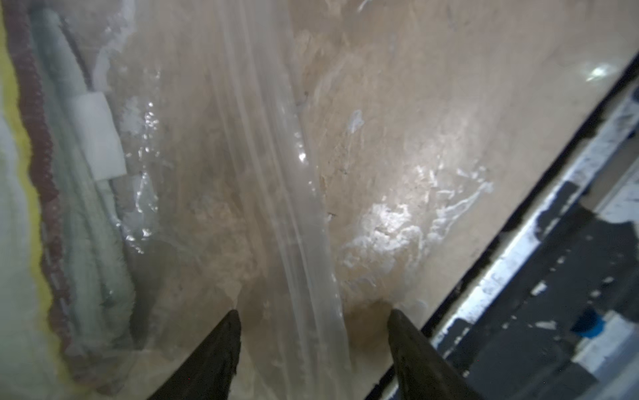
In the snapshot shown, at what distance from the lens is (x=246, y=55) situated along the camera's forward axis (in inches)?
3.58

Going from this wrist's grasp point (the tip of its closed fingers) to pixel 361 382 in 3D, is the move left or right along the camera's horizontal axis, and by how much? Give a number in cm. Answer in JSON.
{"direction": "right", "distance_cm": 2.0}

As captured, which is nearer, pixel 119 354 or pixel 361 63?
pixel 361 63

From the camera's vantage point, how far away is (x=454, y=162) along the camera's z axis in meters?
0.089

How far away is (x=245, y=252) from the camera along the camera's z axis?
0.329 ft

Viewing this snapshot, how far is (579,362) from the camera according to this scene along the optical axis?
92mm

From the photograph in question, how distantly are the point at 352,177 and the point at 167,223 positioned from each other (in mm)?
86

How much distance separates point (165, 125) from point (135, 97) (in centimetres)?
1.7

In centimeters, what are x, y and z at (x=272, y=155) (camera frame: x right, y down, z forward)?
(-1.9, -1.6, 9.5)

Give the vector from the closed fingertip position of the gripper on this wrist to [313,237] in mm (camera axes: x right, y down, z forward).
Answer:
(-2, -34, 2)

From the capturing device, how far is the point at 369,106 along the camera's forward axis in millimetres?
89

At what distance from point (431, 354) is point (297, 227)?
0.062 meters

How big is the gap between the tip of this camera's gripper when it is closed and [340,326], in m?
0.012

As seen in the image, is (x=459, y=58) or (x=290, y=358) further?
(x=290, y=358)

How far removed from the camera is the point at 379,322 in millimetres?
99

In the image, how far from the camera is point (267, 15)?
0.088 metres

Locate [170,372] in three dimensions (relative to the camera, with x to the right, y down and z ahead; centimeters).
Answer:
(-7.3, 8.2, 11.1)

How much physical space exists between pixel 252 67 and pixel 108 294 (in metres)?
0.118

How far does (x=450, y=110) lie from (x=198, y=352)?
0.119 meters

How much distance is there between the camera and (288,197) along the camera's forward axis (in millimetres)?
96

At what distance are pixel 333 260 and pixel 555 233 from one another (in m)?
0.089

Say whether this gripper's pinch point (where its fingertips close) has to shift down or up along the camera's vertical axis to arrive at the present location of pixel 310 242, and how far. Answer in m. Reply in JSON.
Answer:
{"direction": "up", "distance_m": 0.032}

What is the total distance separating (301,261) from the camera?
0.324 ft

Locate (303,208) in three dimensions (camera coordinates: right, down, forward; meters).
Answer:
(-0.006, 0.005, 0.096)

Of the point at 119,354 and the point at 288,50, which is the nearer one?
the point at 288,50
